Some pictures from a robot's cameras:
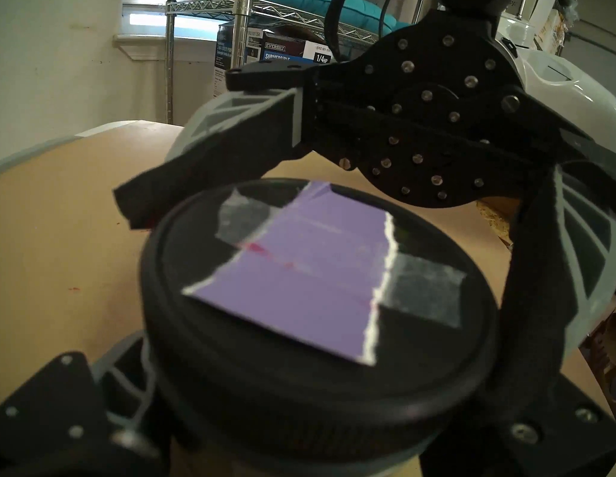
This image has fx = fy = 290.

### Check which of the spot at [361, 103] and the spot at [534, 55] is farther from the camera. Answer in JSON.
{"value": "spot at [534, 55]"}

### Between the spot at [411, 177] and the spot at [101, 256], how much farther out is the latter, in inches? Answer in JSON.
{"value_in": 0.8}

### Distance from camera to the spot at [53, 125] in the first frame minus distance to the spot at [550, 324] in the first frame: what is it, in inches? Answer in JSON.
{"value_in": 26.3}

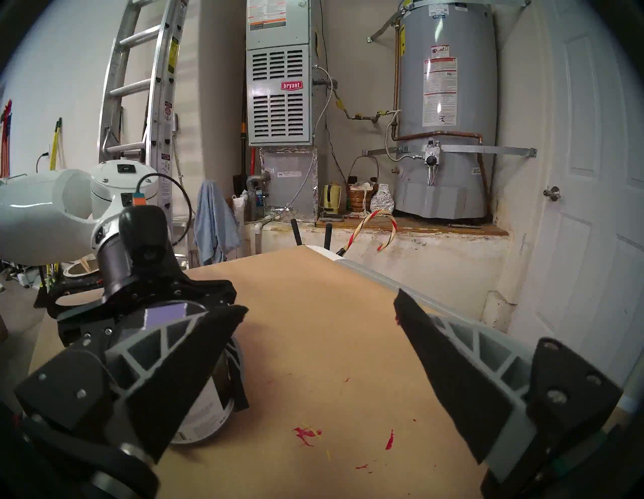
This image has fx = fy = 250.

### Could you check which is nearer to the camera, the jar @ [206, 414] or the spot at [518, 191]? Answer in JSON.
{"value": "jar @ [206, 414]"}

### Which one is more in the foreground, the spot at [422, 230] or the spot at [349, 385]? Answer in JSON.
{"value": "spot at [349, 385]"}

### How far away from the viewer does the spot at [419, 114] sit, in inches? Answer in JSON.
{"value_in": 53.0}

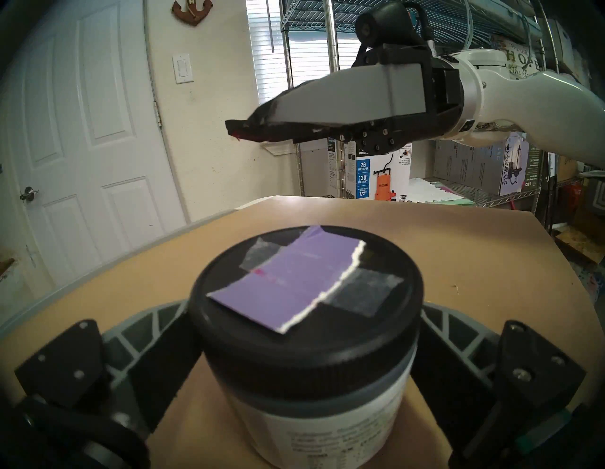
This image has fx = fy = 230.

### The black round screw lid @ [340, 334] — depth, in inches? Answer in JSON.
{"value_in": 2.0}

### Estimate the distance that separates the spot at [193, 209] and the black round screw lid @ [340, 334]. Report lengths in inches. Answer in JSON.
{"value_in": 43.6}

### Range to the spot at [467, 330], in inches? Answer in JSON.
{"value_in": 2.7}

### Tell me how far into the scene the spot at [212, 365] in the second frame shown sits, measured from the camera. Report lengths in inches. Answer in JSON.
{"value_in": 3.3}

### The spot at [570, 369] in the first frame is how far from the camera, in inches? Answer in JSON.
{"value_in": 5.9}

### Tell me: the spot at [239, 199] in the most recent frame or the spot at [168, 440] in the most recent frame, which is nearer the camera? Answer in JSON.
{"value": "spot at [168, 440] in the most recent frame"}

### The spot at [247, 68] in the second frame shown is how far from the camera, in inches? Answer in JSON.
{"value_in": 47.2}

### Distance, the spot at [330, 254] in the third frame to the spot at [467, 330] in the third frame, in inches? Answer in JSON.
{"value_in": 2.0}

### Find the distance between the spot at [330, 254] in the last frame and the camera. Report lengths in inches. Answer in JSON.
{"value_in": 3.1}

